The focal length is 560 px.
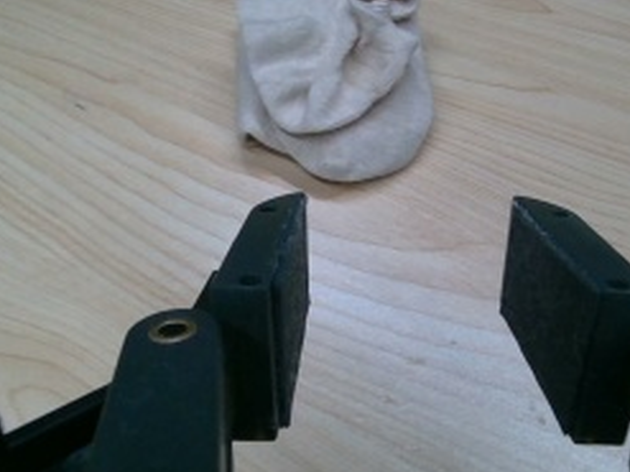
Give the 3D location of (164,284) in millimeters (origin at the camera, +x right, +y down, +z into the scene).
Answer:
(-54, 18, 207)

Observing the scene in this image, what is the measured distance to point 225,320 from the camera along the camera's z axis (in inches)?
3.04

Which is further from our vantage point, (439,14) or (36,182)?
(439,14)

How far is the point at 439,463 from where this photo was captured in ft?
0.54

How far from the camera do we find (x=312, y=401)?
17.8 cm

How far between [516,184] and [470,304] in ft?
0.20

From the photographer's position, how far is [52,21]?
30.4cm

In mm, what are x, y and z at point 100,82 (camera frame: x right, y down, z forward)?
(-102, -74, 273)

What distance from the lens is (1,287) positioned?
0.21 meters

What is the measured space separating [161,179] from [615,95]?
0.21 metres

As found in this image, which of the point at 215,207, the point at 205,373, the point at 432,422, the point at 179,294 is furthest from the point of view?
the point at 215,207

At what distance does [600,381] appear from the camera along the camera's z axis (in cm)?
7.6

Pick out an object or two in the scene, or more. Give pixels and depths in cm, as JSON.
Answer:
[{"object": "sock", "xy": [332, 82], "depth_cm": 21.7}]

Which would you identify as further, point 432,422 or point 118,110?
point 118,110

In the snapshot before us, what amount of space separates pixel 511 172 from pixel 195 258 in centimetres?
13.2

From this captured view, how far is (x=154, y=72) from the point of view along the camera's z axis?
0.900 feet

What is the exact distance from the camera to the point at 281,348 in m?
0.08

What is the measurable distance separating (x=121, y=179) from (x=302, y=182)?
2.98 inches
